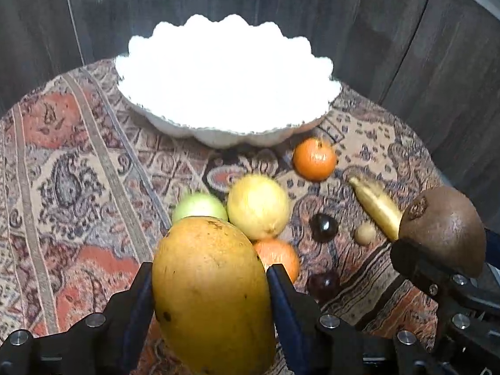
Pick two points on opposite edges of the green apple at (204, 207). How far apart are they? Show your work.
Physical size ≈ 4.2 cm
Edge pixels: (174, 209), (224, 206)
Size in pixels = √((224 - 174)² + (209 - 206)²) = 50 px
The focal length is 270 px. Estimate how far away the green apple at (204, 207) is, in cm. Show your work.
Depth = focal length · physical size / size in pixels = 270 · 4.2 / 50 = 22.7 cm
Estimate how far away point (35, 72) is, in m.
0.395
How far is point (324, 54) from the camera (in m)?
0.483
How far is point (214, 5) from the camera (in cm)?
50.1
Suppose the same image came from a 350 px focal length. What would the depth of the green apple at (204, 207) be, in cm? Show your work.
Depth = focal length · physical size / size in pixels = 350 · 4.2 / 50 = 29.4 cm
